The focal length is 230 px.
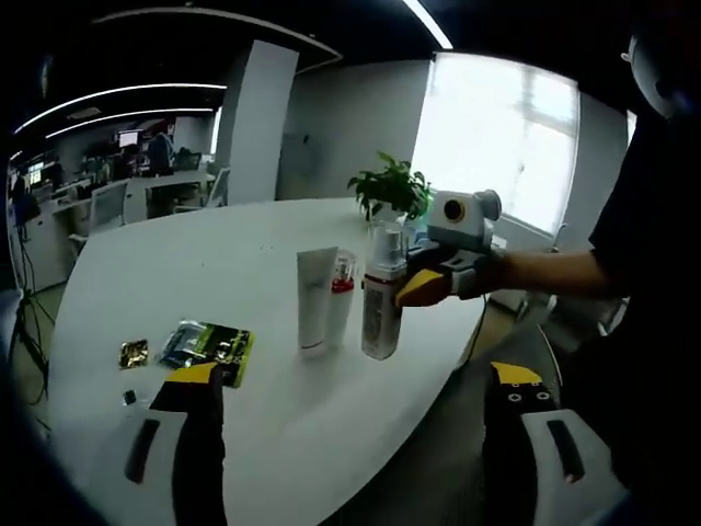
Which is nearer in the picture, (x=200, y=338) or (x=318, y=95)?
(x=200, y=338)

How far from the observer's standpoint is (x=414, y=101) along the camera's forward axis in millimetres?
2153

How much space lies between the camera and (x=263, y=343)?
351mm

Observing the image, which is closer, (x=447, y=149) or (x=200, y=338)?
(x=200, y=338)

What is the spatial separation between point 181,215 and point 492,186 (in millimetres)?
2542

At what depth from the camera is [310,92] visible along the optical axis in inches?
115.44

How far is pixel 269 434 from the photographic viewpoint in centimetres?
21.3

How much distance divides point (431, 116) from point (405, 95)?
17.00 inches

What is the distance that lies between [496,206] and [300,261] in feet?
0.79

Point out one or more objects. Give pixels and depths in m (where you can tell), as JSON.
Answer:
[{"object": "small gold packet", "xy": [133, 353]}, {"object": "potted plant", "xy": [394, 192], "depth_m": 1.015}, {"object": "white table", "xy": [219, 274], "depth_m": 0.501}, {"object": "white tube", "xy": [314, 296], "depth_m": 0.293}, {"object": "small red-based bottle", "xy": [343, 294], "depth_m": 0.328}]

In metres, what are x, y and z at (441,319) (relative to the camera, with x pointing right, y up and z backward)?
(0.203, -0.131, -0.504)

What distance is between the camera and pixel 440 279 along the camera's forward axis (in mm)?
186

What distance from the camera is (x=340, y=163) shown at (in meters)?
2.97

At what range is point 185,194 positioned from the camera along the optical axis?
2.65m

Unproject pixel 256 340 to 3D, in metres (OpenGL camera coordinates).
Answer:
(-0.167, -0.131, -0.354)

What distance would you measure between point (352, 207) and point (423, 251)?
123.5 centimetres

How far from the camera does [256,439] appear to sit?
0.656ft

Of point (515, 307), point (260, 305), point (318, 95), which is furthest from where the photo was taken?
point (318, 95)
